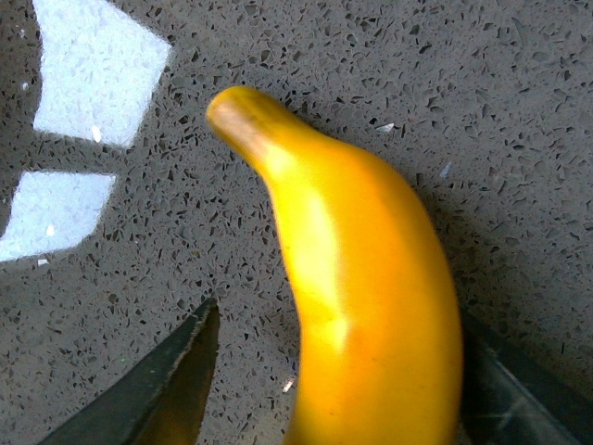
how do i move the hand so it points straight at the banana, left/right and up/down
A. 0 inches right / 1 inch up B. 0 inches right / 1 inch down
A

